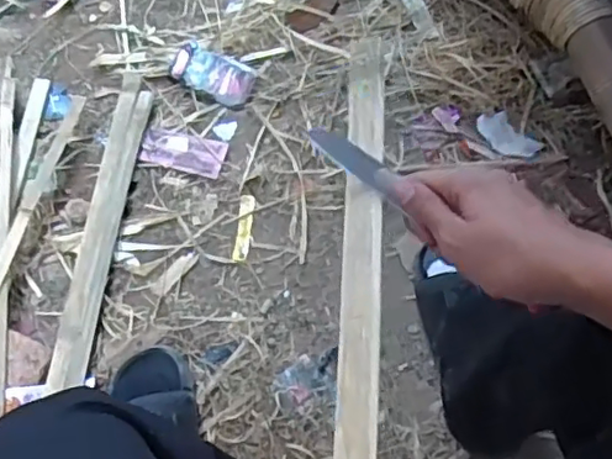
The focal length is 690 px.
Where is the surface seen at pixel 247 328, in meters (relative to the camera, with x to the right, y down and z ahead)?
(-0.072, 0.123, 0.852)

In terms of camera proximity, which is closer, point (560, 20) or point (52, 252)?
point (560, 20)

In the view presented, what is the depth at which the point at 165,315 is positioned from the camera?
0.855 m

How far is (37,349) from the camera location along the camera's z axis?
809 millimetres

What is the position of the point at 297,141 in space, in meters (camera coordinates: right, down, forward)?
(-0.011, -0.121, 0.952)

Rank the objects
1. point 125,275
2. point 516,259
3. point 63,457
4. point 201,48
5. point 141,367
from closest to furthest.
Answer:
point 63,457 → point 516,259 → point 141,367 → point 125,275 → point 201,48

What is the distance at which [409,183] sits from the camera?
1.430 ft

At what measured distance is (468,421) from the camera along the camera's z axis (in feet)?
2.309

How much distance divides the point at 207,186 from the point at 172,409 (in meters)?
0.301

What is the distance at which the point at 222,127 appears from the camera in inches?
37.68

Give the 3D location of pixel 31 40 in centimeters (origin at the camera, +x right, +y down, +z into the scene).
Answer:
(-40.1, -27.7, 99.3)

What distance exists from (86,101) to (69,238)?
204 millimetres

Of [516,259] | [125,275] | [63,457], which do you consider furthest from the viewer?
[125,275]

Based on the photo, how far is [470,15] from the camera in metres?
1.022

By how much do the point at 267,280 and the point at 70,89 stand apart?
0.391m

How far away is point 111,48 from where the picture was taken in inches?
39.21

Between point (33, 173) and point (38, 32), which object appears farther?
point (38, 32)

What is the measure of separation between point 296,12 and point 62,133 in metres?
0.381

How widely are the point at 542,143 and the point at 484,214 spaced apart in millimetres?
590

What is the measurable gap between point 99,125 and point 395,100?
0.416m

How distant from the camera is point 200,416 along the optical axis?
2.634 ft

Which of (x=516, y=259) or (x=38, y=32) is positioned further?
(x=38, y=32)

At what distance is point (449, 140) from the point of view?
95.8 cm
